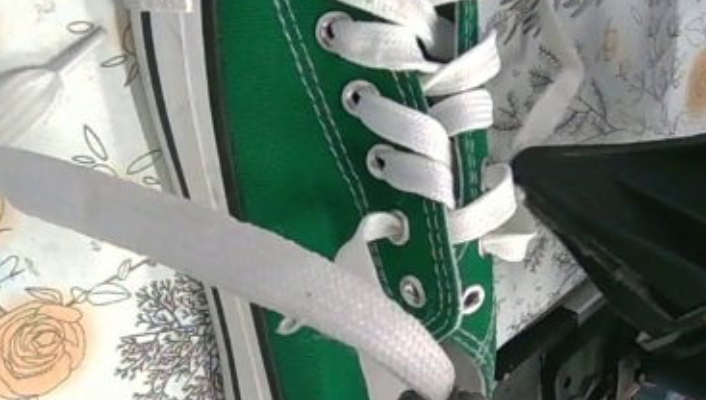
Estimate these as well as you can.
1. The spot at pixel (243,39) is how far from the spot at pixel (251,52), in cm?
approx 0.4 cm
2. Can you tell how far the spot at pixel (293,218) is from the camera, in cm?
Estimated at 22.3 cm.
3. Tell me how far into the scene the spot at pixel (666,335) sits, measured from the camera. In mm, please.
That's 287 mm.
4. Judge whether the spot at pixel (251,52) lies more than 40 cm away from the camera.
no
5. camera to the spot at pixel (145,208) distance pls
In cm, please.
Looks like 13.4 cm.
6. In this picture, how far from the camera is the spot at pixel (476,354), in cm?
23.7 cm or so.
